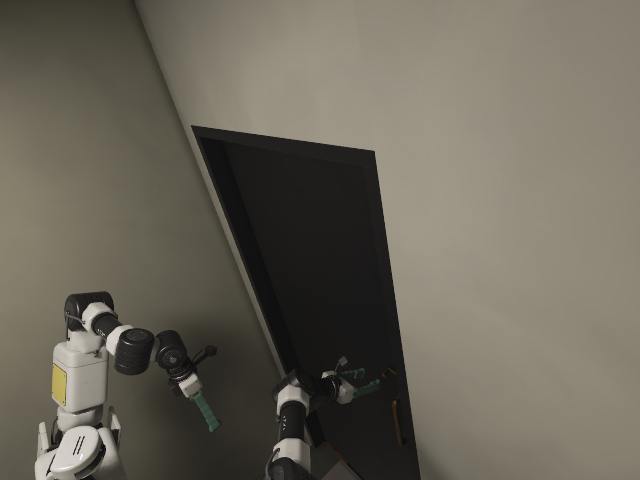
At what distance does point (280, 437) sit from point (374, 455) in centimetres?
124.4

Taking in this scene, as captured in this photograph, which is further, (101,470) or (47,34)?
(47,34)

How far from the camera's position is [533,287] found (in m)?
0.598

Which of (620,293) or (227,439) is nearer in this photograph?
(620,293)

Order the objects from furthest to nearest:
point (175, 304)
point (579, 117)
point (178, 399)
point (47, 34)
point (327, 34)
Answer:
point (178, 399) > point (175, 304) > point (47, 34) > point (327, 34) > point (579, 117)

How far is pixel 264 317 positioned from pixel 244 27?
52.13 inches

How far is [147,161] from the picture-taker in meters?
1.407

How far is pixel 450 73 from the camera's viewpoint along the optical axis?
535 millimetres

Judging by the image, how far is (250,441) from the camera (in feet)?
7.107

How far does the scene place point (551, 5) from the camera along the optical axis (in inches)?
16.18

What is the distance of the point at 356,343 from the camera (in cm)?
138.5

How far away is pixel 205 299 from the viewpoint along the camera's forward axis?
172.5 cm

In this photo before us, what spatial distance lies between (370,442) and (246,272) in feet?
3.255

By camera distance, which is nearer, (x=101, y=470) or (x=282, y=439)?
(x=282, y=439)

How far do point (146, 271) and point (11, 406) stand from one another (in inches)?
25.11

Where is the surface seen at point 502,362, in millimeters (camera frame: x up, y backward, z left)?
(-237, -733, -353)

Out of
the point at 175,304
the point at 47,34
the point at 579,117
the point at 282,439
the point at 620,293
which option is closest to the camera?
the point at 579,117

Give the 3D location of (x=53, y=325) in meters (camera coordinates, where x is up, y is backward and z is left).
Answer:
(-0.307, -1.359, 0.957)

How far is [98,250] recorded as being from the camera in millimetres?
1385

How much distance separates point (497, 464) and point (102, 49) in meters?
1.652

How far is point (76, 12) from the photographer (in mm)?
1161

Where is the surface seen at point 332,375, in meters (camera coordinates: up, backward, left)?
(-0.389, -1.085, -0.036)

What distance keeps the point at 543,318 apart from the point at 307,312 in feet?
3.595
